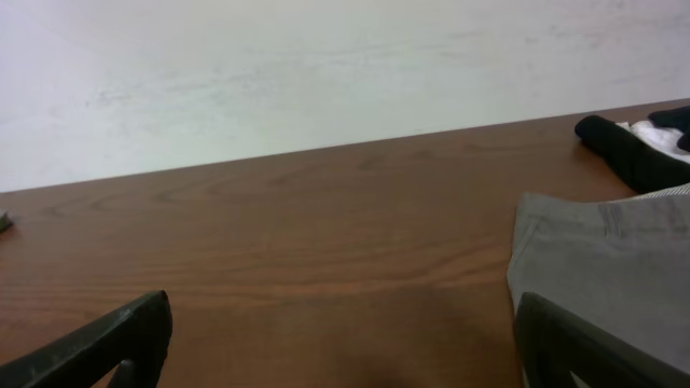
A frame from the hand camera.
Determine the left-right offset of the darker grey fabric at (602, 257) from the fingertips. 226 millimeters to the right
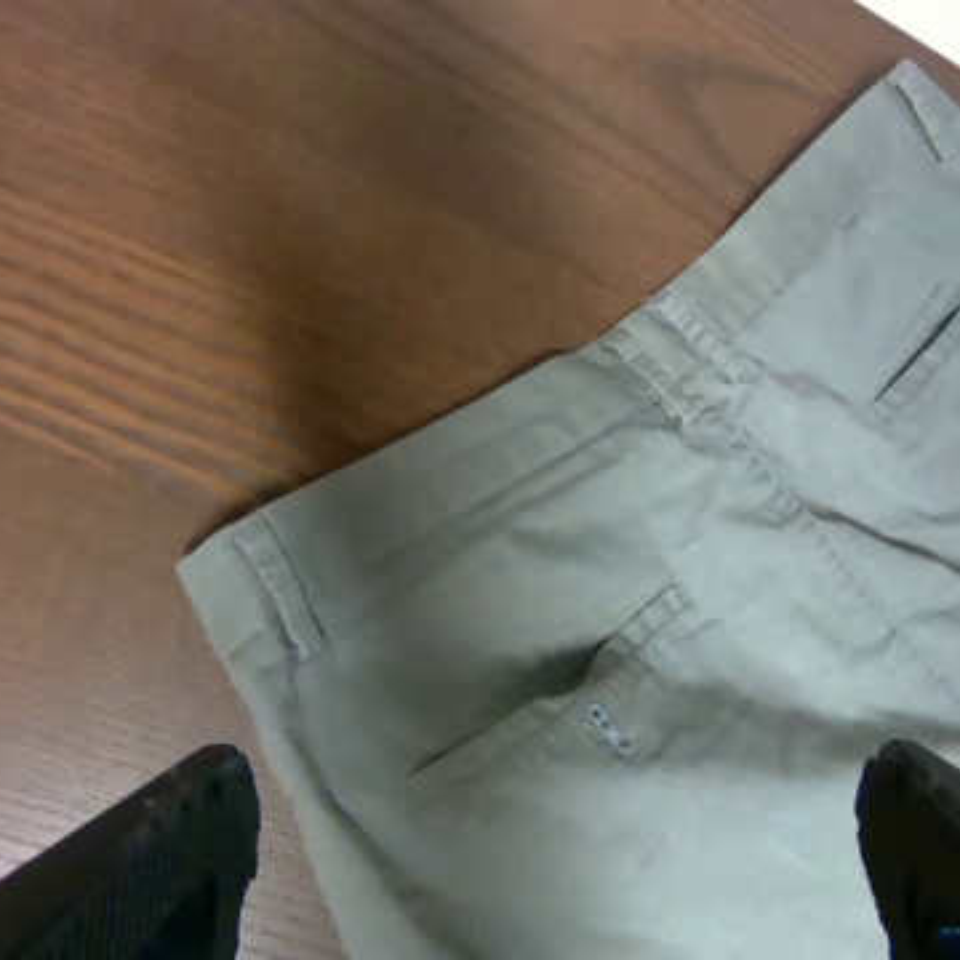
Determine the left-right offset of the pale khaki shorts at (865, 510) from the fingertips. 142 millimeters to the right
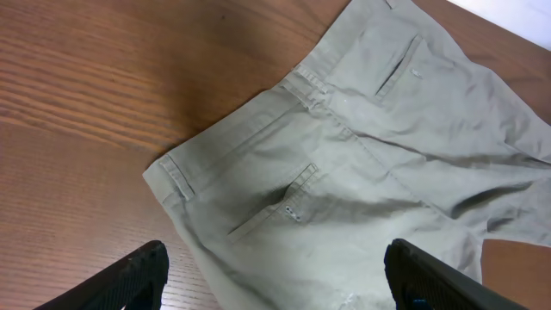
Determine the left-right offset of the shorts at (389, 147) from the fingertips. 156 millimeters to the right
